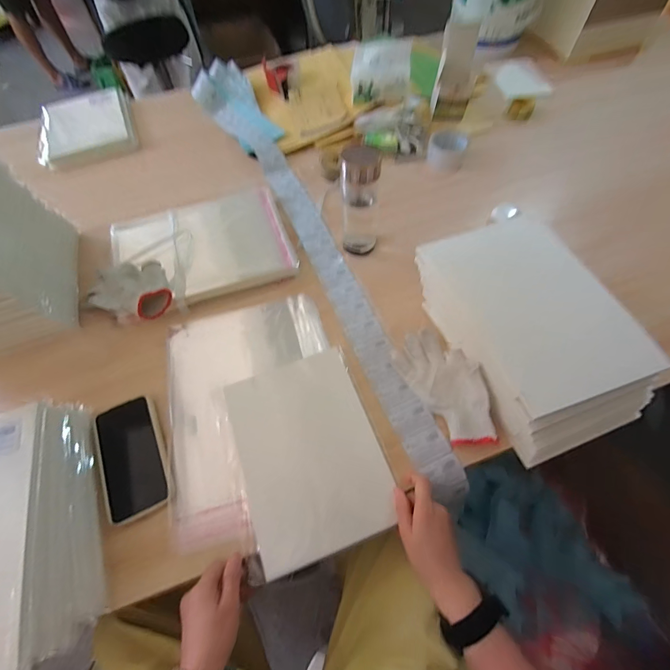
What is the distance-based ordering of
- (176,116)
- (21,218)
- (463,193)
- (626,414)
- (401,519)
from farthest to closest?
(176,116) → (463,193) → (21,218) → (626,414) → (401,519)

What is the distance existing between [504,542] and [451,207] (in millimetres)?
790

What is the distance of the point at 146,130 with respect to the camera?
919 millimetres

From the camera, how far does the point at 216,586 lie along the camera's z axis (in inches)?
15.04

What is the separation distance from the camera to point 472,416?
468 mm

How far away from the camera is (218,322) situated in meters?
0.589

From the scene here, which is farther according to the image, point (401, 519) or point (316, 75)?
point (316, 75)

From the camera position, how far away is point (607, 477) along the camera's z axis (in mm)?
873

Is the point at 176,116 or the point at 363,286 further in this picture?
the point at 176,116

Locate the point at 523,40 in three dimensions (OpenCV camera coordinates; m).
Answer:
(0.558, -0.875, 1.020)

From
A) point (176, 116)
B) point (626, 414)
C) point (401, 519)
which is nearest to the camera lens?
point (401, 519)

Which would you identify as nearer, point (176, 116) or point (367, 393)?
point (367, 393)

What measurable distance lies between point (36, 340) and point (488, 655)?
0.762 metres

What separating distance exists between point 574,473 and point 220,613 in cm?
94.4

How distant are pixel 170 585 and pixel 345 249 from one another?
1.877 feet

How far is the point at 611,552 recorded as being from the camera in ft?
2.761

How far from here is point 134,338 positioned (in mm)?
585

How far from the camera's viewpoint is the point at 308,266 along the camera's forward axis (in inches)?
25.19

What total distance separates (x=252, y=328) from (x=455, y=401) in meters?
0.343

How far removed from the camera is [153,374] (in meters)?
0.552

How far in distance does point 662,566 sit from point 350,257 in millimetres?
961

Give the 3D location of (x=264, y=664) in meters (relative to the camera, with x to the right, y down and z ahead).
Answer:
(-0.103, 0.477, 0.498)

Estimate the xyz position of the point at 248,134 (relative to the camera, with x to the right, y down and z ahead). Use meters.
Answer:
(-0.218, -0.504, 0.862)
